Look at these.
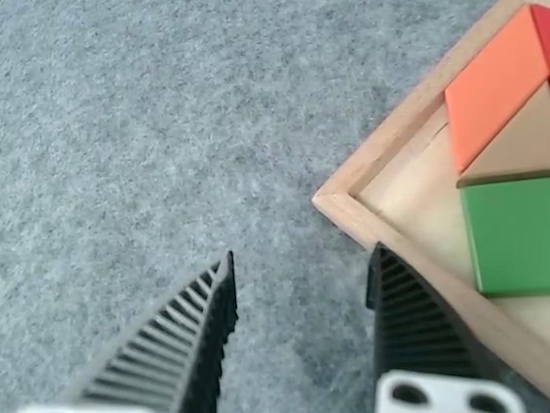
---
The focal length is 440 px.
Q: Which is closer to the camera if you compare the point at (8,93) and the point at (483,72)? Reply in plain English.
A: Between the point at (8,93) and the point at (483,72), the lens is nearest to the point at (483,72).
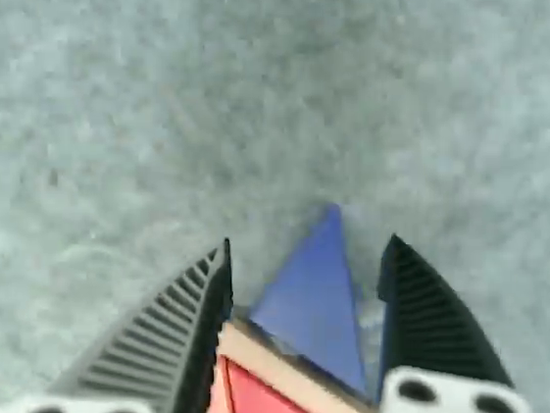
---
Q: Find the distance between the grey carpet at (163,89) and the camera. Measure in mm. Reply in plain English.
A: By my estimate, the grey carpet at (163,89) is 140 mm from the camera.
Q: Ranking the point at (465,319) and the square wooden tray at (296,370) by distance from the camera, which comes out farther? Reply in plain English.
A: Comparing the point at (465,319) with the square wooden tray at (296,370), the object at greater depth is the square wooden tray at (296,370).
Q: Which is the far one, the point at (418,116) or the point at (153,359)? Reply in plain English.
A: Between the point at (418,116) and the point at (153,359), the more distant from the lens is the point at (418,116).
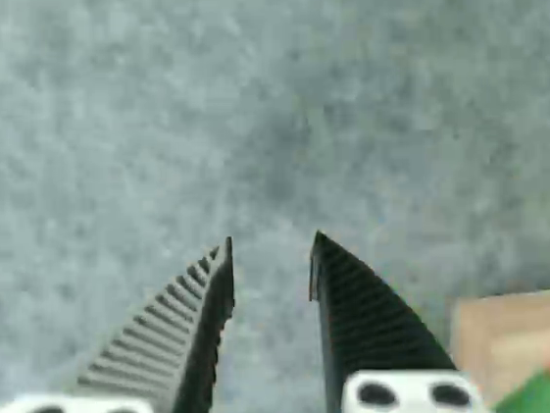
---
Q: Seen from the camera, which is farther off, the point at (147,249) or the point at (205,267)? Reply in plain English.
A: Checking the point at (147,249) against the point at (205,267), the farther from the camera turns out to be the point at (147,249).
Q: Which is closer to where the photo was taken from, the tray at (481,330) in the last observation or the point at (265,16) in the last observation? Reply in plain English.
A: Between the point at (265,16) in the last observation and the tray at (481,330) in the last observation, the nearer to the camera turns out to be the point at (265,16) in the last observation.
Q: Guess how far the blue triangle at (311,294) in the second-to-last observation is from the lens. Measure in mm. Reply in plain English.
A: The blue triangle at (311,294) in the second-to-last observation lies at roughly 147 mm from the camera.
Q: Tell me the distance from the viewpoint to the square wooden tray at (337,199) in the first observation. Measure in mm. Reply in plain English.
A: The depth of the square wooden tray at (337,199) in the first observation is 166 mm.
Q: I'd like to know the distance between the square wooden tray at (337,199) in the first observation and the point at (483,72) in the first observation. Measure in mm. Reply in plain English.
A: The square wooden tray at (337,199) in the first observation and the point at (483,72) in the first observation sit about 73 mm from each other.
